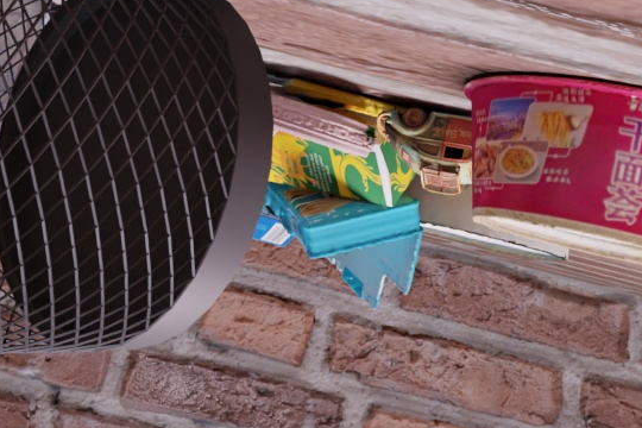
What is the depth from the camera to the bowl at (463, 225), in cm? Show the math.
Edge pixels: (419, 203), (568, 251)
Real size across the line of sight ≈ 13.2 cm
Size in the image = √((568 − 419)² + (251 − 203)²) = 157 px
Focal length ≈ 1090 px
Depth = focal length × real size ÷ size in the image = 1090 × 13.2 ÷ 157 = 91.6 cm
